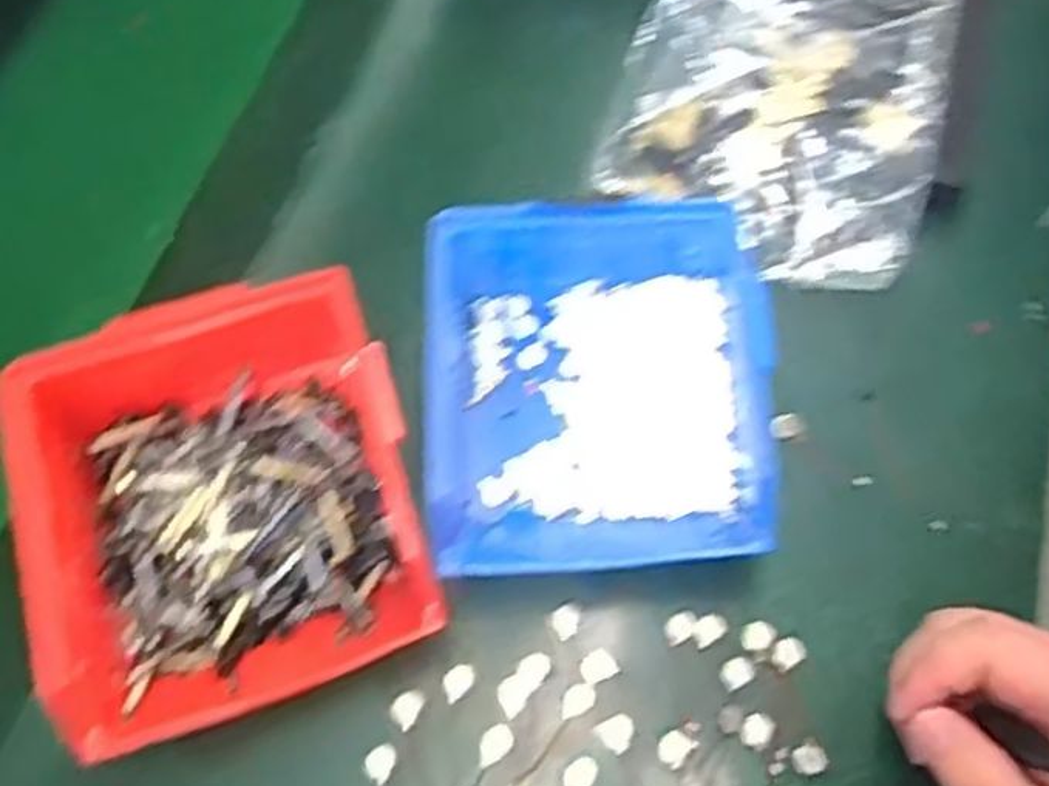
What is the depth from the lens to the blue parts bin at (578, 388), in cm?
41.8
